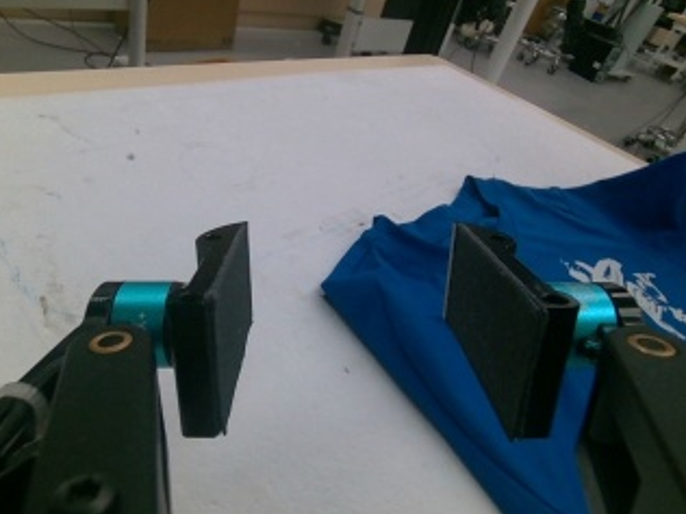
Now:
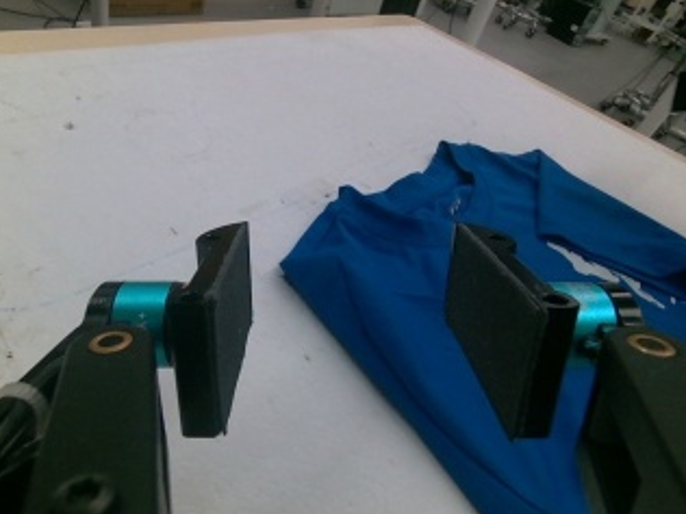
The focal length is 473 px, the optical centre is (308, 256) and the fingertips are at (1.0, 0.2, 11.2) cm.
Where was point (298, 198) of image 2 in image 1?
[335, 226]
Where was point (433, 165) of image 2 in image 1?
[459, 198]
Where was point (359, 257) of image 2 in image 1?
[393, 280]
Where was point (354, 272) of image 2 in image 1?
[390, 294]
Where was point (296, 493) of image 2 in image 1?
[339, 490]
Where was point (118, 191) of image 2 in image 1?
[175, 216]
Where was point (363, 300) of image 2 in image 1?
[398, 319]
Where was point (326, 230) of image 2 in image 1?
[362, 255]
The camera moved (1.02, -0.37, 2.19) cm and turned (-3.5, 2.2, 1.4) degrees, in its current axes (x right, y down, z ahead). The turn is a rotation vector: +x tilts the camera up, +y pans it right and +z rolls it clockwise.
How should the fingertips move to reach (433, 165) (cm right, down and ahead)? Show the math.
Match in image 1: (459, 198)
Lens distortion: small
Without the rotation = (459, 198) rotated by (3.5, -2.2, -1.4) degrees = (439, 166)
Disparity in x = 439 - 433 = 6 px, too small to triangulate
Estimated depth ≈ 33.4 cm
Right of the camera = (x - centre x) · depth / focal length = (433 - 308) · 33.4 / 473 = 8.8 cm
Down from the camera = (y - centre y) · depth / focal length = (165 - 256) · 33.4 / 473 = -6.4 cm
From the fingertips = (right, down, depth) - fingertips = (8.8, -6.4, 33.4) - (1.0, 0.2, 11.2) = (7.8, -6.6, 22.2) cm
Between the fingers? no
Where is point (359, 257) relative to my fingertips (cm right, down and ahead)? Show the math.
Match in image 1: (393, 280)
Lens distortion: small
Without the rotation = (393, 280) rotated by (3.5, -2.2, -1.4) degrees = (374, 249)
Disparity in x = 374 - 359 = 15 px
Pixels from centre = 374 - 308 = 66 px
Depth = (focal length · move right - pixels from centre · move ahead) / disparity = (473 · 1.02 - 66 · 2.19) / 15 = (482.46 - 144.54) / 15 = 337.92 / 15 = 22.5 cm
Right of the camera = (x - centre x) · depth / focal length = (359 - 308) · 22.5 / 473 = 2.4 cm
Down from the camera = (y - centre y) · depth / focal length = (257 - 256) · 22.5 / 473 = 0.0 cm
From the fingertips = (right, down, depth) - fingertips = (2.4, 0.0, 22.5) - (1.0, 0.2, 11.2) = (1.4, -0.2, 11.3) cm
Between the fingers? no
